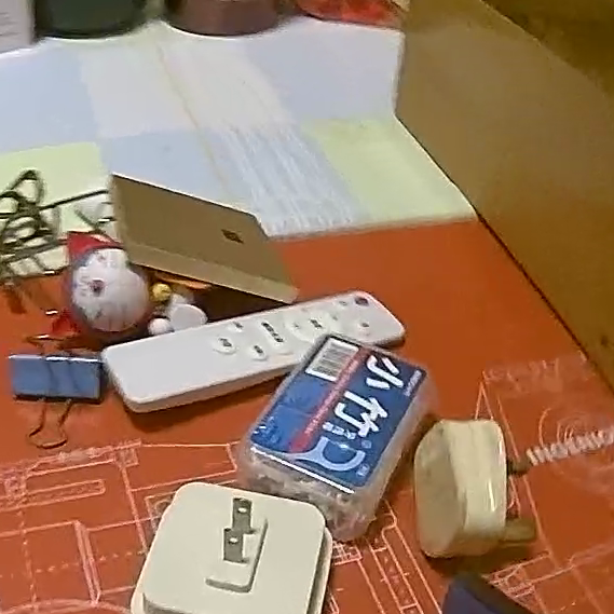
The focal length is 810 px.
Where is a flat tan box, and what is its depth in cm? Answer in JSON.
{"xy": [207, 240], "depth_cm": 39.6}
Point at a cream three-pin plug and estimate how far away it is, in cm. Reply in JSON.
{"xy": [461, 488], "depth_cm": 28.0}
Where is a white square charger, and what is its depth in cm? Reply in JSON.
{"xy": [234, 590], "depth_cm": 26.2}
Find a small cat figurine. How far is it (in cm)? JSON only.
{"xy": [101, 297], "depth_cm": 36.4}
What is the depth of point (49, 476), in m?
0.329
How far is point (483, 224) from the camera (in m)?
0.482
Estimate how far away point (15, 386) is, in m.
0.355
